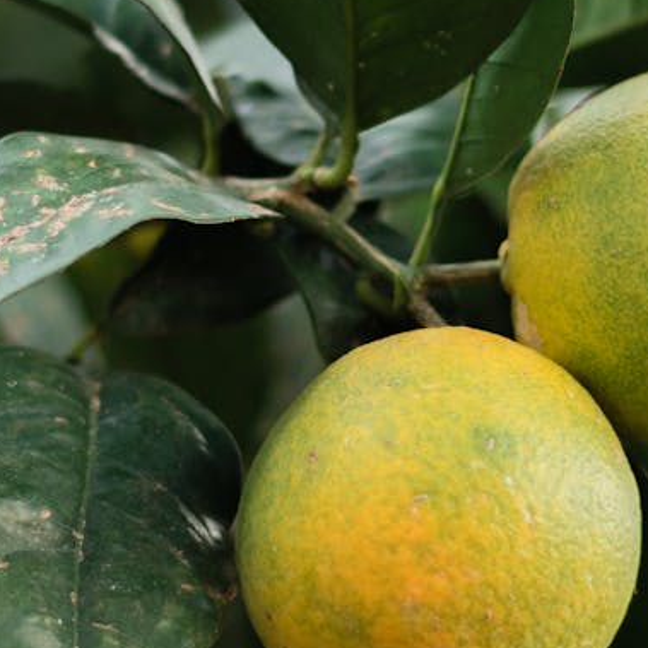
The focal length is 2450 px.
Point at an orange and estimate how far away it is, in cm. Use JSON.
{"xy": [438, 534], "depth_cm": 39.3}
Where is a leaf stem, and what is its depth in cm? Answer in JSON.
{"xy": [346, 243], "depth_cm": 45.5}
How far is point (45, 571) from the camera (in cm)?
39.4
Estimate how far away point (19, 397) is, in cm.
42.5
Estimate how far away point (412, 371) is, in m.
0.41
